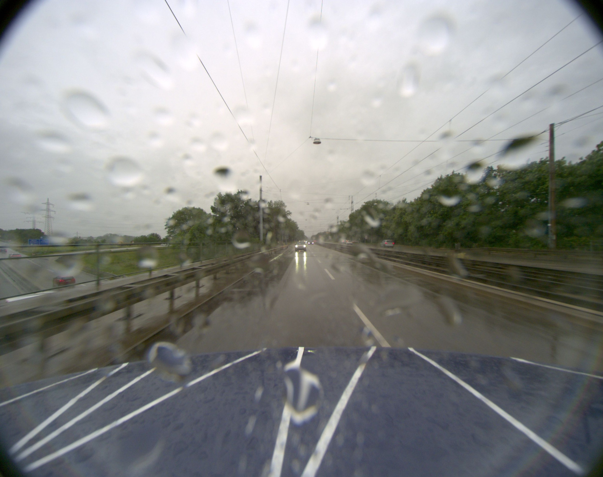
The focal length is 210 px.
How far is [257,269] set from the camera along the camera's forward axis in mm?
11760

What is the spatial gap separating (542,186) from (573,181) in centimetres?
312

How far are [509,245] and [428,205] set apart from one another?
17.4m

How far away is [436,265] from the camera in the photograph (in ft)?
36.8

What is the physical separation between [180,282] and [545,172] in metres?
35.7

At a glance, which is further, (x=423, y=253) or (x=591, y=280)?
(x=423, y=253)

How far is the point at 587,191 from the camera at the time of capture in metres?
20.1

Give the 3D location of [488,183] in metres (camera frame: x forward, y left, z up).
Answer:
(28.11, -24.64, 7.64)

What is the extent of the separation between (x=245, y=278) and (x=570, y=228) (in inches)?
1178

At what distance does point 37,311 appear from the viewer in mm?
4758

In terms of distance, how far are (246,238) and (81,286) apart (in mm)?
28773

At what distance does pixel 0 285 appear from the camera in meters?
4.72

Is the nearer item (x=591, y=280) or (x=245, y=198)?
(x=591, y=280)

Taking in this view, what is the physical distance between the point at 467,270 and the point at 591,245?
21980 mm

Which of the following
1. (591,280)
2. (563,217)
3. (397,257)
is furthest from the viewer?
(563,217)

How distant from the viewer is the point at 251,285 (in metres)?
8.00

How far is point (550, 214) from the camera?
19721 mm

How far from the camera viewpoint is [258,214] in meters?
45.1

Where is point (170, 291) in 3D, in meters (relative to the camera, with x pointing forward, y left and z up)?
(4.83, 3.02, -1.16)

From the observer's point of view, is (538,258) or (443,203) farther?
(443,203)

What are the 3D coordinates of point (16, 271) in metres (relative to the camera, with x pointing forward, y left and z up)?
(4.97, 6.72, -0.72)

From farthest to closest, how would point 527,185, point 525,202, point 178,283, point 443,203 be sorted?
1. point 443,203
2. point 525,202
3. point 527,185
4. point 178,283

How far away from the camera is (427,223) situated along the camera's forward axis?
119 feet
